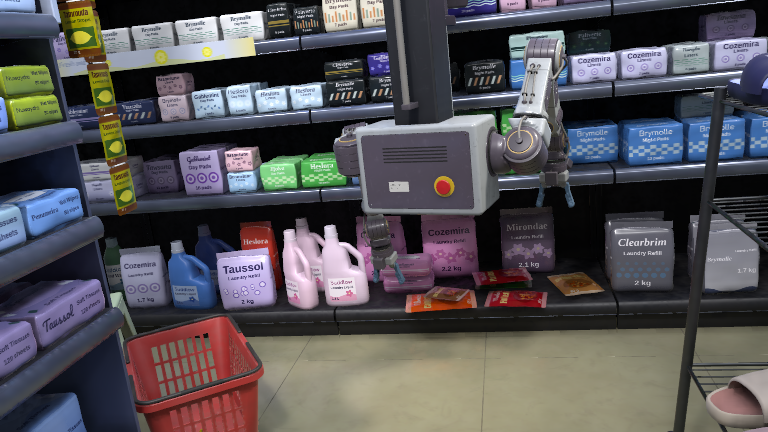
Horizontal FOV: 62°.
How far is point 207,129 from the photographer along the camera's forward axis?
2.09 m

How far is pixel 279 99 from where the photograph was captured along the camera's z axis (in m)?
2.05

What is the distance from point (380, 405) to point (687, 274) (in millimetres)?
1151

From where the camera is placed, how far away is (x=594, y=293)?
2078 millimetres

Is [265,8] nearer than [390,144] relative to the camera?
No

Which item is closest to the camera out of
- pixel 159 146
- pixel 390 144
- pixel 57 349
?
pixel 57 349

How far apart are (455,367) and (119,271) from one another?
136.2 centimetres

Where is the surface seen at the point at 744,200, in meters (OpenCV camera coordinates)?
(0.675, -0.029, 1.200)

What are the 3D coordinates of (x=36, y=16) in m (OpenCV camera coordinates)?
(-0.598, -0.344, 1.103)

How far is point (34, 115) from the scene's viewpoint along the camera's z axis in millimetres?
1108

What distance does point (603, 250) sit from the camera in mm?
2413

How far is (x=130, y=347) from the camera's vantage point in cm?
176.3

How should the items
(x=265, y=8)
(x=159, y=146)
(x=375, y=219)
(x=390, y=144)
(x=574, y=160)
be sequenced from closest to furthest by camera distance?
(x=390, y=144), (x=375, y=219), (x=574, y=160), (x=265, y=8), (x=159, y=146)

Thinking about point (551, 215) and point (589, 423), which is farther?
point (551, 215)

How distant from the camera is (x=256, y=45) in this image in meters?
1.99

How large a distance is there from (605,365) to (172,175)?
156.8cm

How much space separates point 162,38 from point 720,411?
6.071 feet

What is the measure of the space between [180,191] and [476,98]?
112.0 cm

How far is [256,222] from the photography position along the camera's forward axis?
236.9cm

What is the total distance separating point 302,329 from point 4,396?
4.224ft

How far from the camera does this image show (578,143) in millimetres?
2010

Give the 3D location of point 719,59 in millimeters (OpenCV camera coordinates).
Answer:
(943, -440, 1799)

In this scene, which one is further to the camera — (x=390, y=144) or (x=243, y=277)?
(x=243, y=277)
